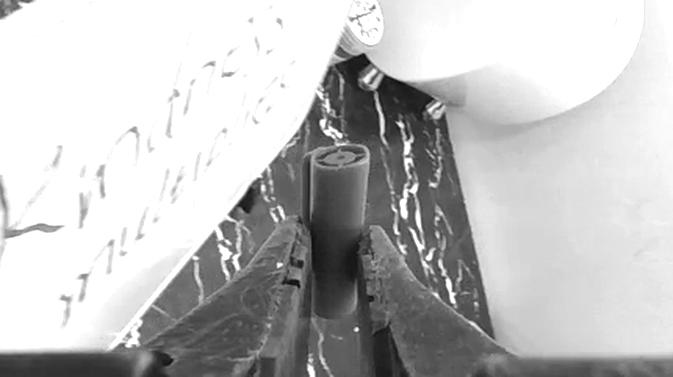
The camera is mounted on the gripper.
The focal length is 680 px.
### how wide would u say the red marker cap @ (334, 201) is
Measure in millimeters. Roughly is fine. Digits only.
11

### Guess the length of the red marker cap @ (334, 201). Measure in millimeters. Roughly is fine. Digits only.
37

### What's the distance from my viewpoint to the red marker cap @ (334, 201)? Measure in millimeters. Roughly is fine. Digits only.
131

